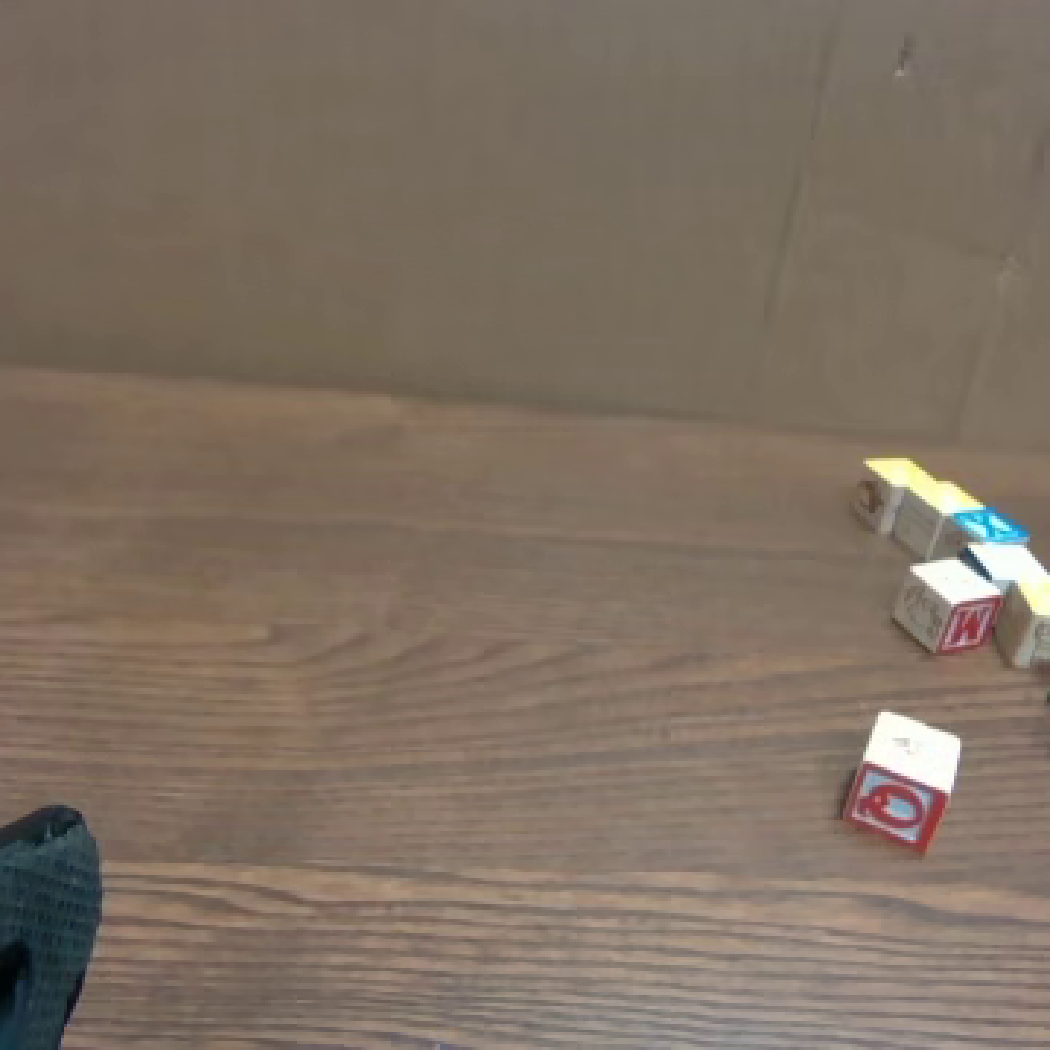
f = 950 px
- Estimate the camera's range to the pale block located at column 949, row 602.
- 16.2in.
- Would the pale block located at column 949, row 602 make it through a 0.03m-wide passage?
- Nope.
